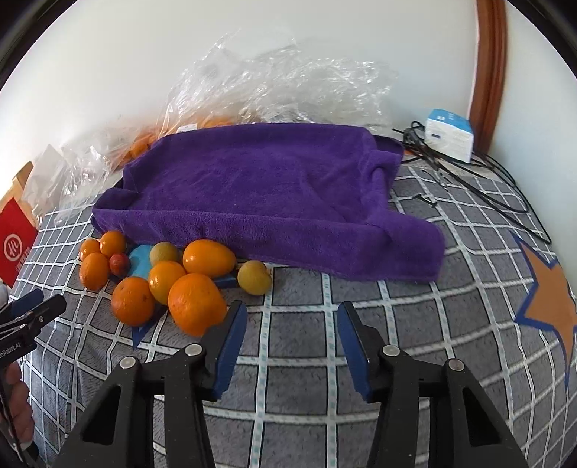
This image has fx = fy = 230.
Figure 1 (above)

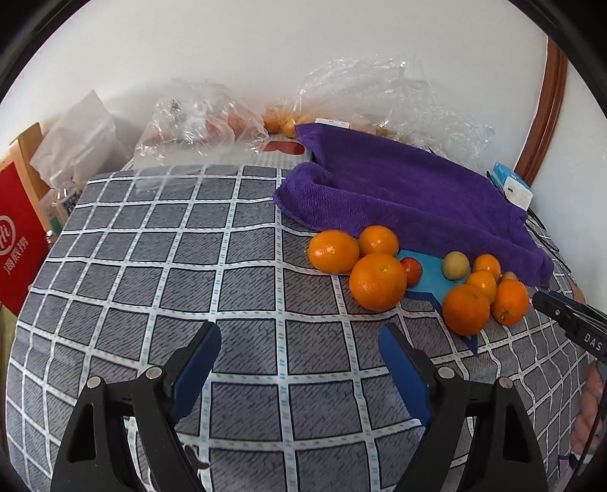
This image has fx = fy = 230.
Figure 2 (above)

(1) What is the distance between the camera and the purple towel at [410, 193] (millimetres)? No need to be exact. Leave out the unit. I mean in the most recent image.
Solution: 262
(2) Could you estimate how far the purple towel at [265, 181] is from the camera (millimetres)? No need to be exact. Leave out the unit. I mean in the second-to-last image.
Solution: 256
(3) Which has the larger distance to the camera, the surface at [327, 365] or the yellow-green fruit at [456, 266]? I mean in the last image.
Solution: yellow-green fruit at [456, 266]
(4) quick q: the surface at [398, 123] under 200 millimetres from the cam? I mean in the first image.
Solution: no
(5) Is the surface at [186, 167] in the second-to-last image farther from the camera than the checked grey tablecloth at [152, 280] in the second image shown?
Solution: yes
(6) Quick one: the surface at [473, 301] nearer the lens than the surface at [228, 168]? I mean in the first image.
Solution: yes
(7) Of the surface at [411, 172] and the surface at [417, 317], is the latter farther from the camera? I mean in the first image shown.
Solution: no
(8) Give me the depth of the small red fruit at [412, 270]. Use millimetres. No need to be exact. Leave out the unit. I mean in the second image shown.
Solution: 160
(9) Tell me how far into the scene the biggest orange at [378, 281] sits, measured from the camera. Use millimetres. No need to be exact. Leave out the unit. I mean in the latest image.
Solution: 140
